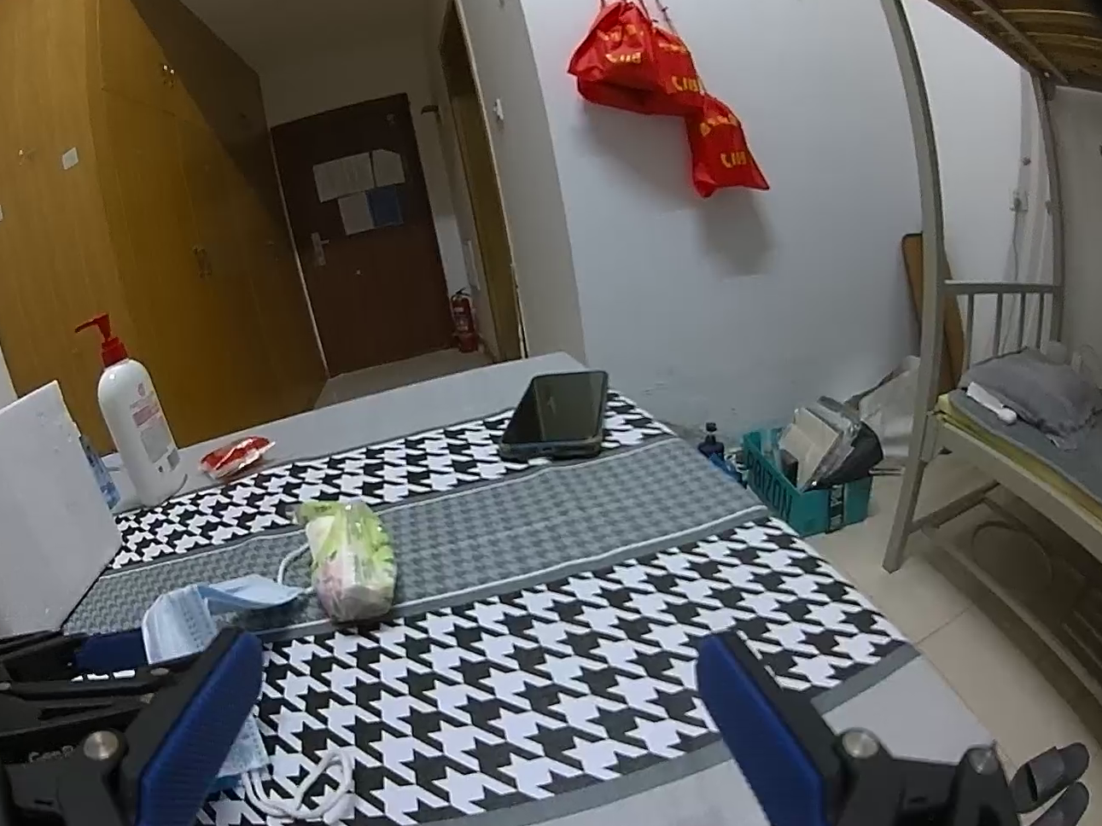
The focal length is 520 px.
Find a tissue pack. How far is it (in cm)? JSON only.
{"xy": [350, 559], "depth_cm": 25.8}
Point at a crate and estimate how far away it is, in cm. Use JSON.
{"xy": [811, 474], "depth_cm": 128.5}
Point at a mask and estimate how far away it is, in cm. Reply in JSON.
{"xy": [196, 619], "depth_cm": 19.8}
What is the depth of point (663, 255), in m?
1.276
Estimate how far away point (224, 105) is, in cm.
210.5
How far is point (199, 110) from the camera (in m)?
1.759
